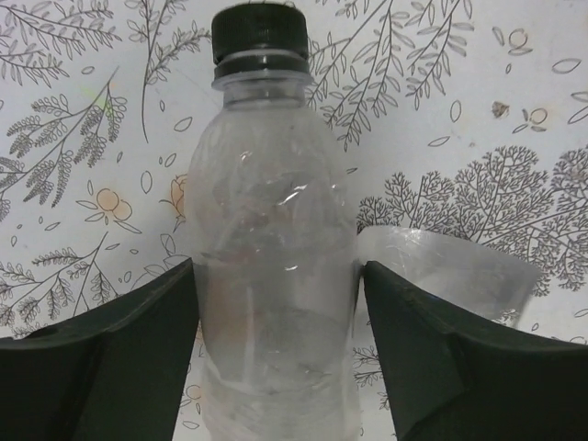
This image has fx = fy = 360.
(1) is the point at column 317, row 85 closer than 0.084m to the camera
Solution: no
(2) Tell me the distance from the viewpoint to the point at column 127, row 329. Answer in a sentence.
Solution: The camera is 0.080m from the point at column 127, row 329.
(3) The point at column 317, row 85 is how far from the point at column 416, row 196? Tell me briefly.
Solution: roughly 0.059m
(4) How far from the camera would you say the point at column 89, row 147 is? Answer in a sentence.
Solution: It's about 0.156m away.
(5) Which of these is closer to the viewer: the point at column 103, row 417 or the point at column 416, row 196? Tell me briefly.
Solution: The point at column 103, row 417, it seems.
(6) What's the camera depth reading for the point at column 341, row 71? Answer in a sentence.
Solution: The point at column 341, row 71 sits about 0.135m away.
(7) Can you tell how far the point at column 179, row 321 is from the camera? Answer in a sentence.
Solution: It's roughly 0.116m from the lens.
